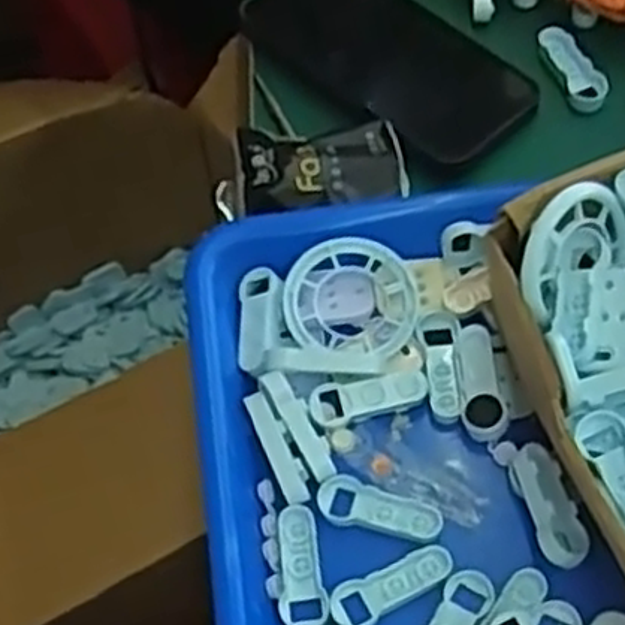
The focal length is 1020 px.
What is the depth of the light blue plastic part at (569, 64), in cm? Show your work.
Opposite edges: (550, 26), (598, 111)
Actual size ≈ 4.9 cm
Size in pixels = sqrt((598 - 550)^2 + (111 - 26)^2) = 98 px
Distance = focal length * actual size / size in pixels = 1020 * 4.9 / 98 = 51.0 cm
